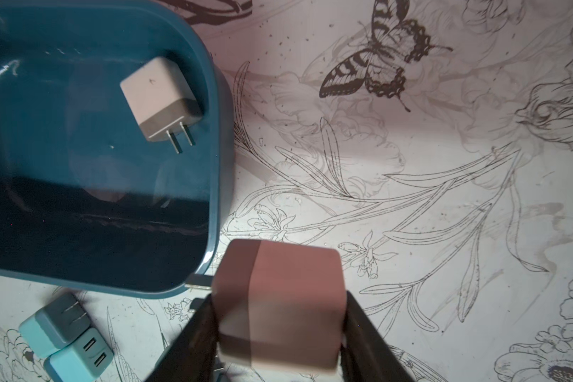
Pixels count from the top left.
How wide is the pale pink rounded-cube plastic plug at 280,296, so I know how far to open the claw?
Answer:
The width of the pale pink rounded-cube plastic plug at 280,296 is 1.8 in.
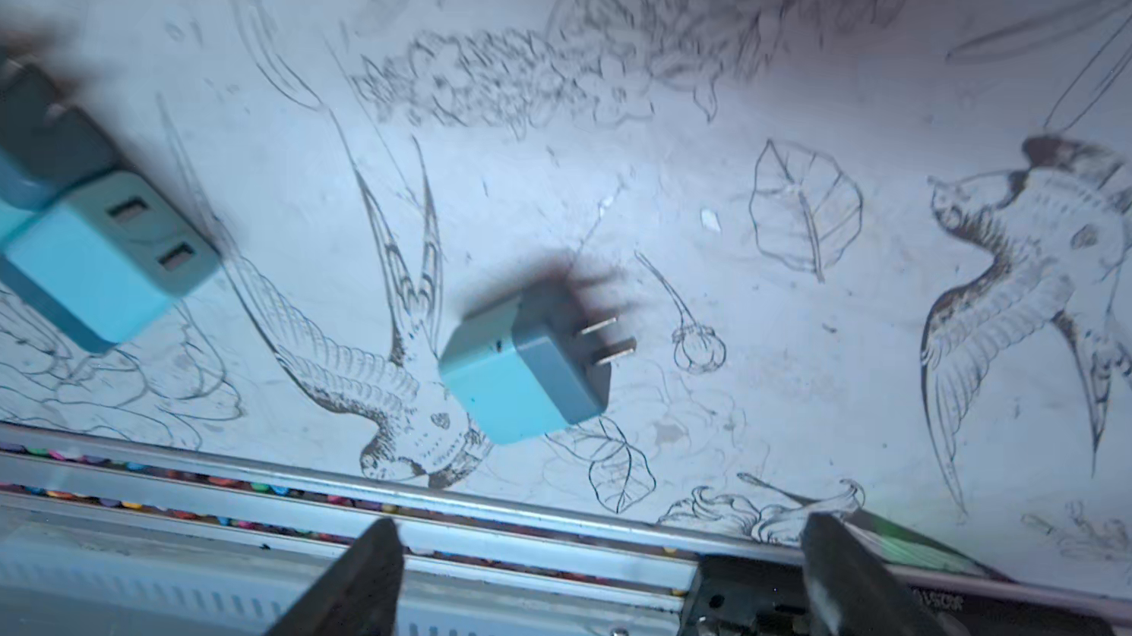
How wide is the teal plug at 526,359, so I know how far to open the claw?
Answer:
The width of the teal plug at 526,359 is 2.0 in.
